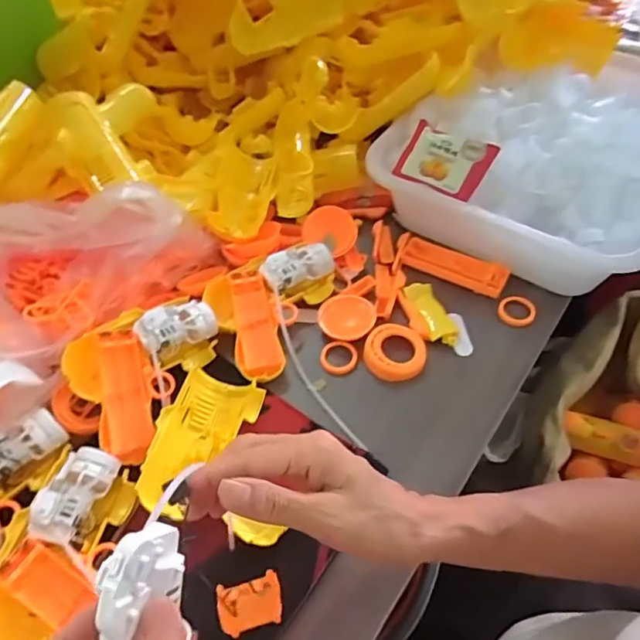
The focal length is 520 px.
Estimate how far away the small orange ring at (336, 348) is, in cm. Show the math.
Endpoints: (319, 357), (358, 357)
Real size ≈ 3.7 cm
Size in pixels = 358 - 319 = 39 px
Distance from the camera = focal length × real size / size in pixels = 520 × 3.7 / 39 = 49.3 cm
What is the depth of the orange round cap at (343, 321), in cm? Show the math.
Endpoints: (317, 317), (377, 317)
Real size ≈ 5.9 cm
Size in pixels = 377 - 317 = 60 px
Distance from the camera = focal length × real size / size in pixels = 520 × 5.9 / 60 = 51.1 cm
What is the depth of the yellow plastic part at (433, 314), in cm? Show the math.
Endpoints: (411, 284), (450, 346)
Real size ≈ 7.3 cm
Size in pixels = √((450 - 411)² + (346 - 284)²) = 73 px
Distance from the camera = focal length × real size / size in pixels = 520 × 7.3 / 73 = 52.0 cm
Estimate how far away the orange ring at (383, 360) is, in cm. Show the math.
Endpoints: (362, 353), (427, 353)
Real size ≈ 6.1 cm
Size in pixels = 427 - 362 = 65 px
Distance from the camera = focal length × real size / size in pixels = 520 × 6.1 / 65 = 48.8 cm
